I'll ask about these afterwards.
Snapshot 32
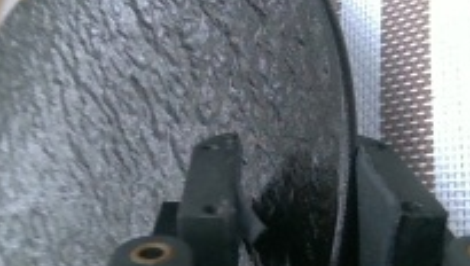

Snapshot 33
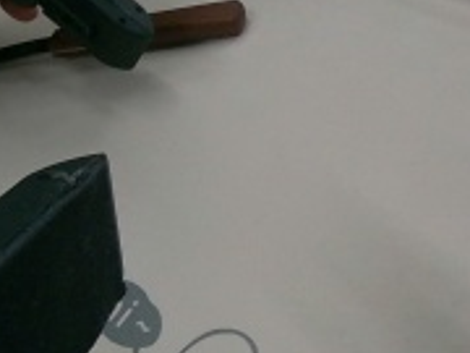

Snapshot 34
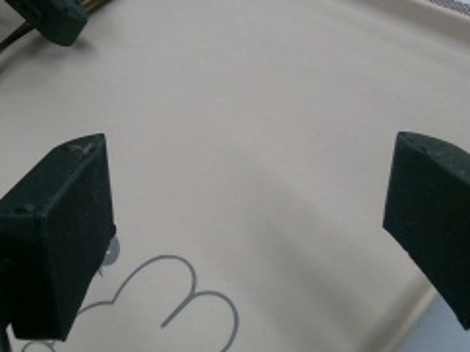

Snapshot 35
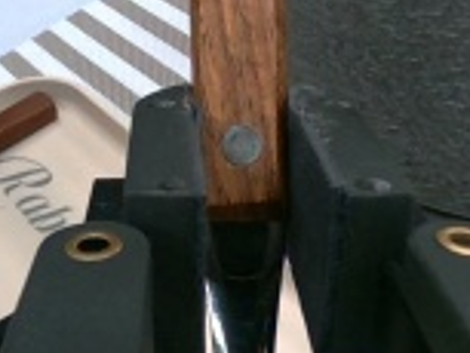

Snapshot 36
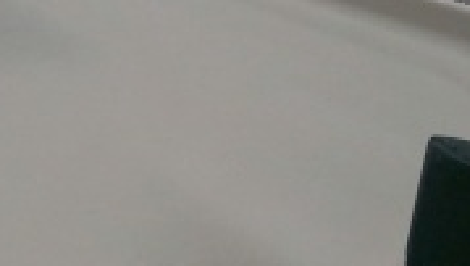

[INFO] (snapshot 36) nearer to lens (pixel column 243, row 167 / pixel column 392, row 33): pixel column 243, row 167
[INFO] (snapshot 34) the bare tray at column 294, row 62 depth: 8.2 inches
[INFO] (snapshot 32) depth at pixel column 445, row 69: 4.2 inches
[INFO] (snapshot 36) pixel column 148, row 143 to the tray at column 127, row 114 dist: 0.7 inches
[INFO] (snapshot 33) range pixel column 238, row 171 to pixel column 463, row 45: 3.8 inches
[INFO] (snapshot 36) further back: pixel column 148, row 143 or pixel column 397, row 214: pixel column 148, row 143
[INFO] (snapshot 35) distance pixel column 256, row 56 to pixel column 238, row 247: 1.0 inches
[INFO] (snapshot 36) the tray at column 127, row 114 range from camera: 8.2 inches
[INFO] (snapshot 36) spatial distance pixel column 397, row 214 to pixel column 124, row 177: 3.4 inches
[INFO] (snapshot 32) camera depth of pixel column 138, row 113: 5.9 inches
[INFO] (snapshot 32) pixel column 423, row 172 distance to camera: 4.0 inches
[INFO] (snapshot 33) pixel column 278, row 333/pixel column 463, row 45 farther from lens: pixel column 463, row 45
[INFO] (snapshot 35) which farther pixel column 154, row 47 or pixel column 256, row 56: pixel column 154, row 47
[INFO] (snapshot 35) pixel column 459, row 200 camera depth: 9.1 inches
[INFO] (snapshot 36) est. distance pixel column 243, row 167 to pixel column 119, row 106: 2.2 inches
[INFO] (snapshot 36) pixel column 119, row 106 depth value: 8.4 inches
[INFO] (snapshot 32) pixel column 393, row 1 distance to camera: 4.8 inches
